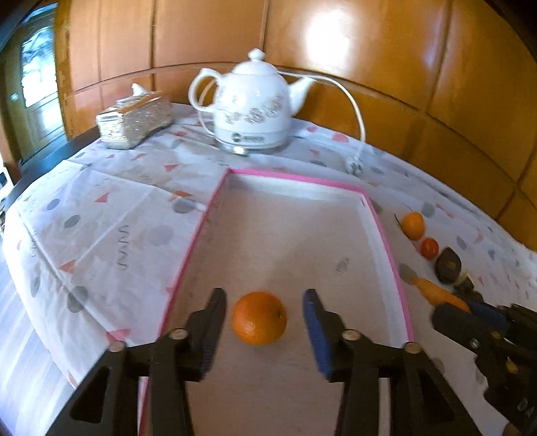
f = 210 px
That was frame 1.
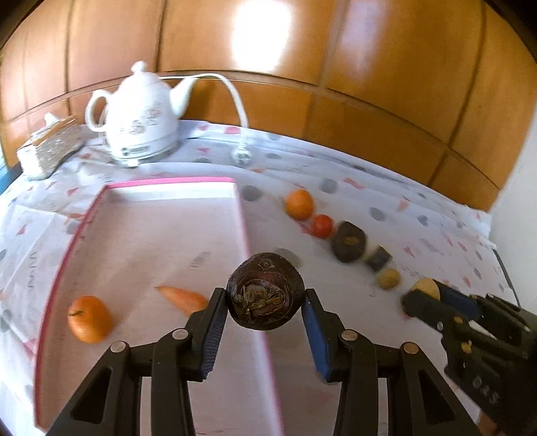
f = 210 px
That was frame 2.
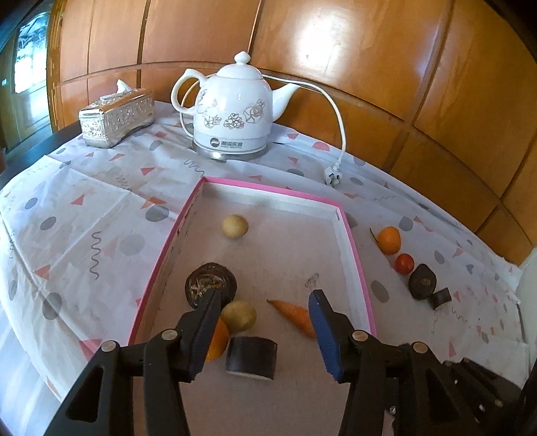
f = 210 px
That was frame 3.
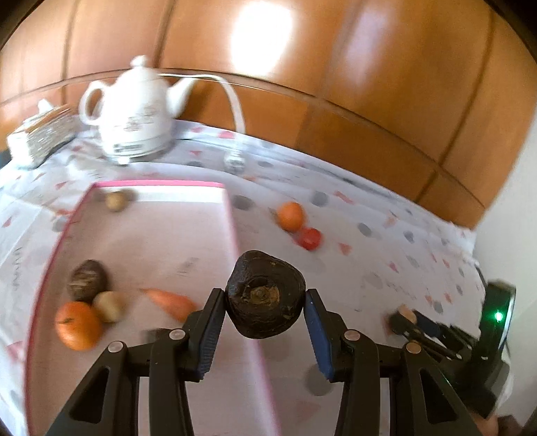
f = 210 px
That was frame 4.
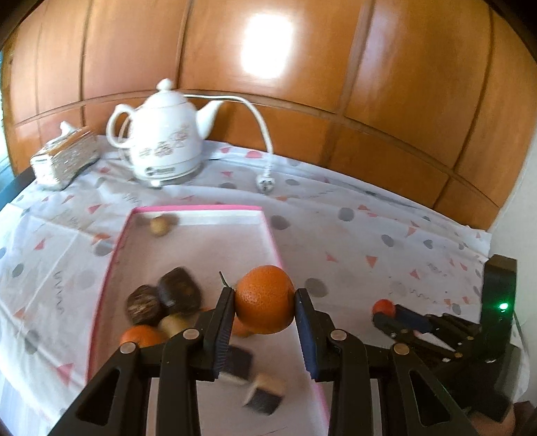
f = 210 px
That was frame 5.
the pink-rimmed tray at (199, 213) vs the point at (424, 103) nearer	the pink-rimmed tray at (199, 213)
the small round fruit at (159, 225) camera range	249 millimeters
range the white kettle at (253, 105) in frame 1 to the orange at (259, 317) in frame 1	317 millimeters
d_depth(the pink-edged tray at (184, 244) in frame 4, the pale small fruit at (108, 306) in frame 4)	97 millimeters
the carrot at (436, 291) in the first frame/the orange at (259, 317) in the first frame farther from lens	the carrot
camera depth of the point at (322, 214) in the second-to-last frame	345 millimeters
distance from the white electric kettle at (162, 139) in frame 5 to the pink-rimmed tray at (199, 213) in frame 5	155 millimeters
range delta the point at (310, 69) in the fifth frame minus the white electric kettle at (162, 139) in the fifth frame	59 millimeters
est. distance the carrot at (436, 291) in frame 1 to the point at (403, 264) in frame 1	57 millimeters
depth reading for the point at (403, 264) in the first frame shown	218 millimeters
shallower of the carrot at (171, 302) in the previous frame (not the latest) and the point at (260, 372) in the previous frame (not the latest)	the point at (260, 372) in the previous frame (not the latest)
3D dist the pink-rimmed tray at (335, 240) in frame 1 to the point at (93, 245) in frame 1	283 millimeters
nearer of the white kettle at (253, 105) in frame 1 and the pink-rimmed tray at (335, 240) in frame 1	the pink-rimmed tray
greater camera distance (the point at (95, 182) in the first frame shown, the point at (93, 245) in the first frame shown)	the point at (95, 182) in the first frame shown
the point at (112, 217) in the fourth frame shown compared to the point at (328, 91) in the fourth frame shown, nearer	the point at (112, 217) in the fourth frame shown
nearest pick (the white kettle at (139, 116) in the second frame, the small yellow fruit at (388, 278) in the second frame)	the small yellow fruit
